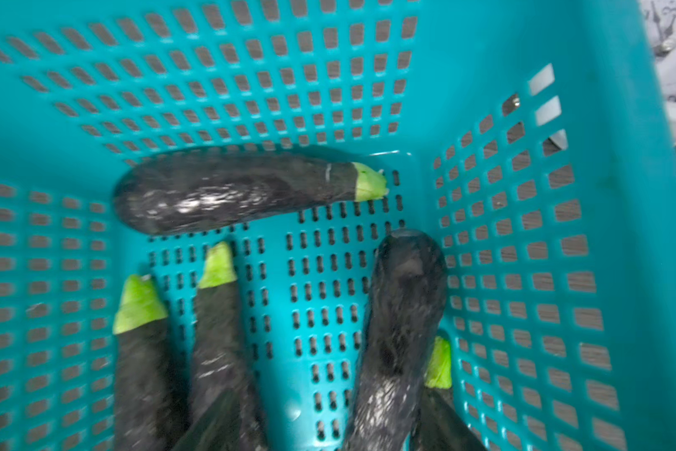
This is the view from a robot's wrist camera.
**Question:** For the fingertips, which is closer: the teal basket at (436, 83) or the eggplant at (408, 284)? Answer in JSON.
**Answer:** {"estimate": "eggplant"}

